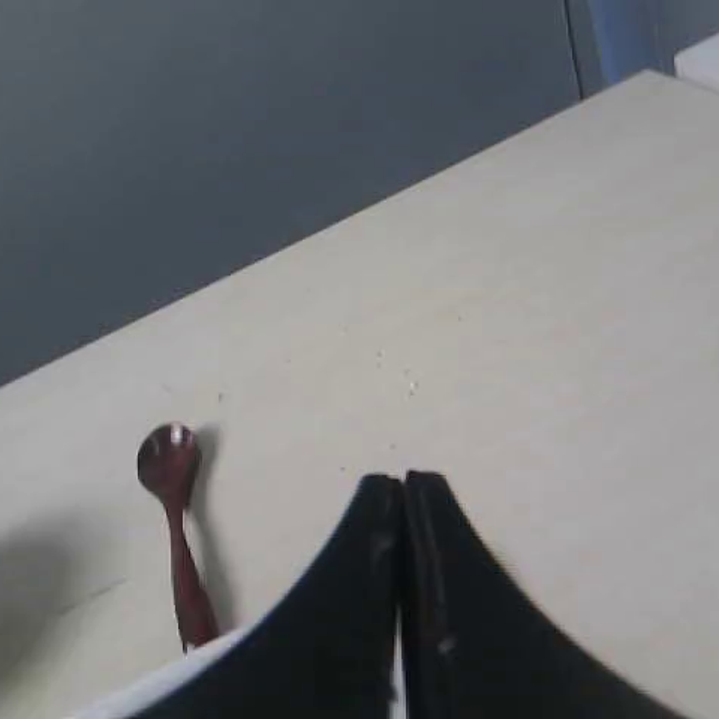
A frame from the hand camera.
* **the spoon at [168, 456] side-to-side offset relative to the gripper:** Left 15 cm
* **fingers to the spoon forward along the gripper's axis:** 31 cm
